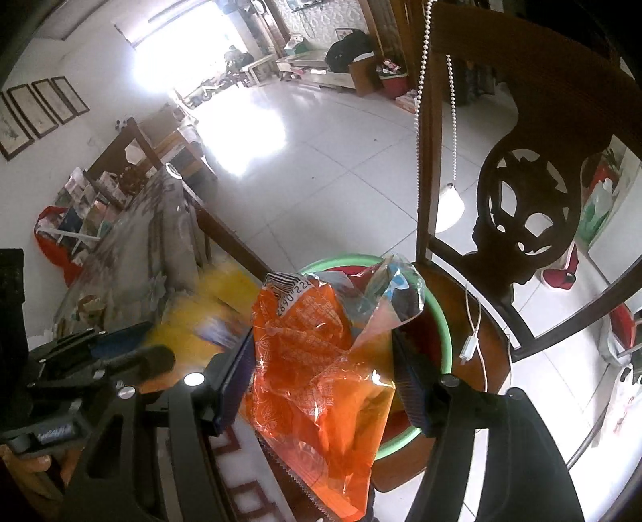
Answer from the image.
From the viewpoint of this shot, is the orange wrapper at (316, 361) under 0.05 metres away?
no
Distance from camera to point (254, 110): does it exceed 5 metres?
no
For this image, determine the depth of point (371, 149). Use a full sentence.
Looking through the camera, point (371, 149) is about 1.44 metres away.
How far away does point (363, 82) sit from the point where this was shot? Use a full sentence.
The camera sees point (363, 82) at a depth of 1.77 metres.
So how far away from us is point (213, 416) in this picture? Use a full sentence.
Relative to the camera, point (213, 416) sits at a depth of 0.06 metres.
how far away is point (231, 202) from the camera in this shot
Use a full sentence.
From the lens, point (231, 202) is about 1.65 metres away.
